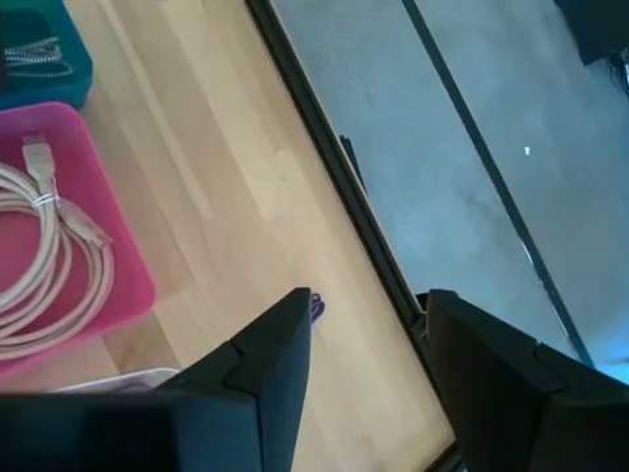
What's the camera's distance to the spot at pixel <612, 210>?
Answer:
2.14 m
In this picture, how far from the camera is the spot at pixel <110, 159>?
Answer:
0.42 m
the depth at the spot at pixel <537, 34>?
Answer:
2.17 m
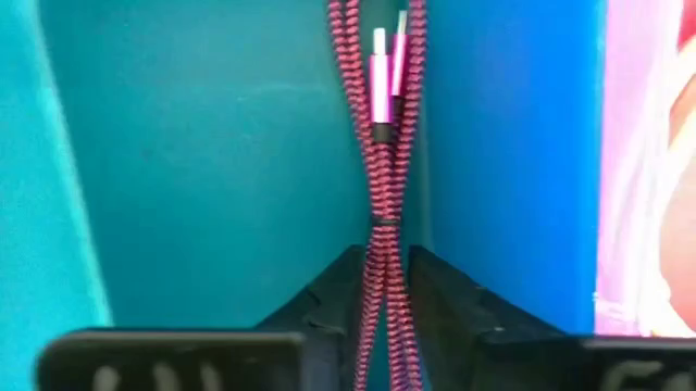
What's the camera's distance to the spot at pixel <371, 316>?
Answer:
0.10 m
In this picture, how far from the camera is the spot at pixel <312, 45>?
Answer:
0.11 m
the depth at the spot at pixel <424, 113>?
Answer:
0.10 m
